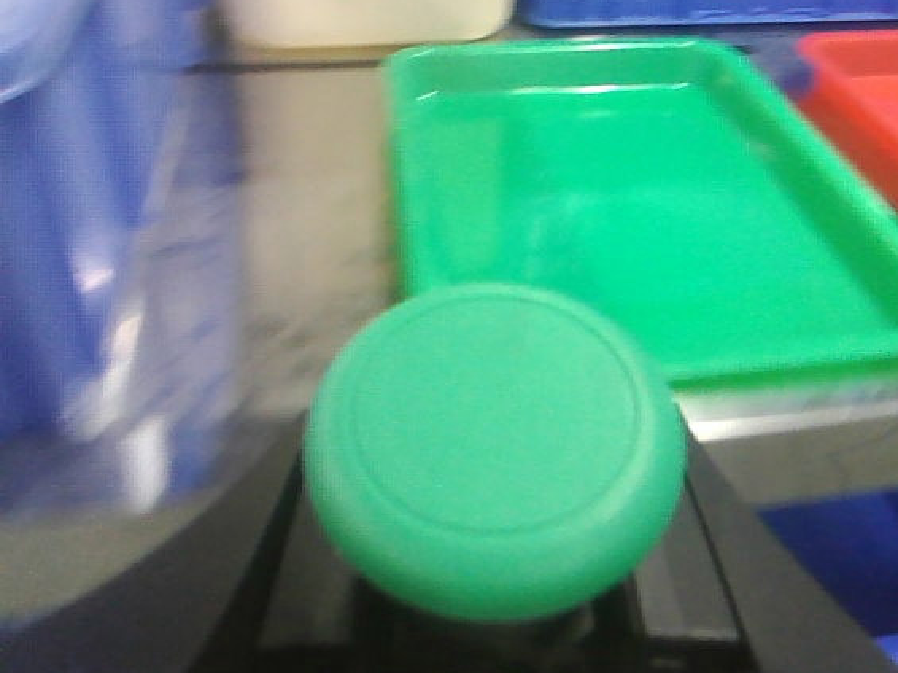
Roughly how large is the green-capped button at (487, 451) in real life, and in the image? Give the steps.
Actual size ≈ 3.7 cm
Edges: (312, 418), (679, 488)
Size in the image = √((679 - 312)² + (488 - 418)²) = 374 px
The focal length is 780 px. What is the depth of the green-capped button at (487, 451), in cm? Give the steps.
Distance from the camera = focal length · actual size / size in the image = 780 · 3.7 / 374 = 7.7 cm
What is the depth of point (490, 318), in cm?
9.0
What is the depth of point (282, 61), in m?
0.599
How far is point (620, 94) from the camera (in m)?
0.584
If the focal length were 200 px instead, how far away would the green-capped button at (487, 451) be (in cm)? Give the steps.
Distance from the camera = focal length · actual size / size in the image = 200 · 3.7 / 374 = 2.0 cm
